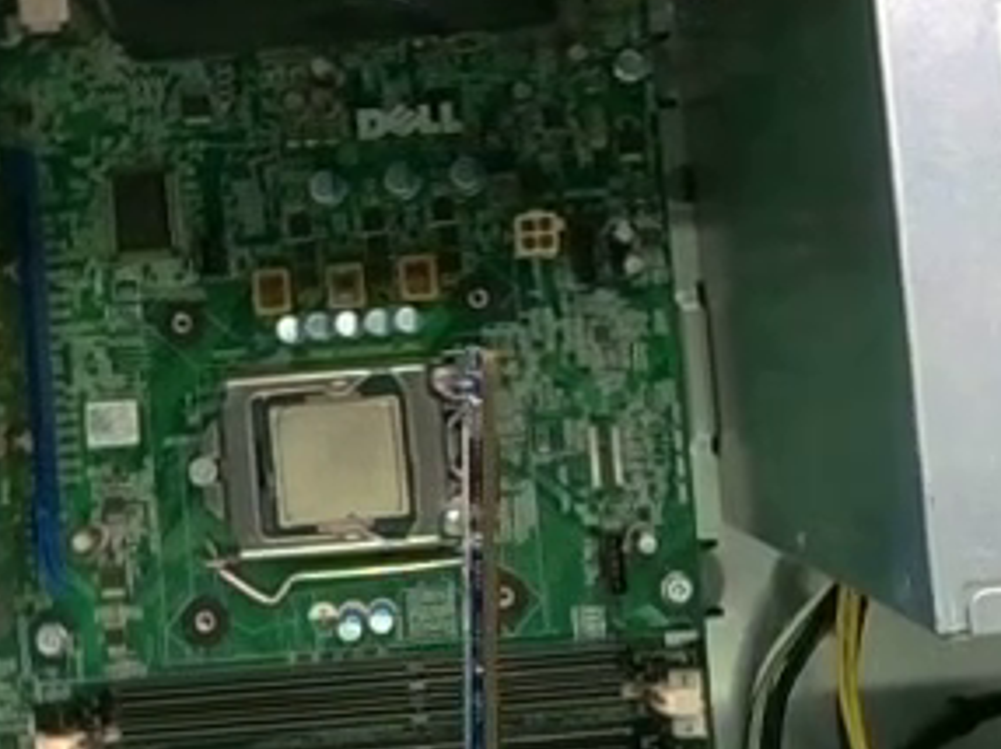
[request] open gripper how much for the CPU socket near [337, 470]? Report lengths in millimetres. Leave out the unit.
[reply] 54
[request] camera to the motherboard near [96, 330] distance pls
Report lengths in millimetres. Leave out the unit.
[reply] 352
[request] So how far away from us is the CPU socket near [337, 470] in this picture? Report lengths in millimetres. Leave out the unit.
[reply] 343
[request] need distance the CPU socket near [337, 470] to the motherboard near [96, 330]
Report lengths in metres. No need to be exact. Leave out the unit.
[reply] 0.07
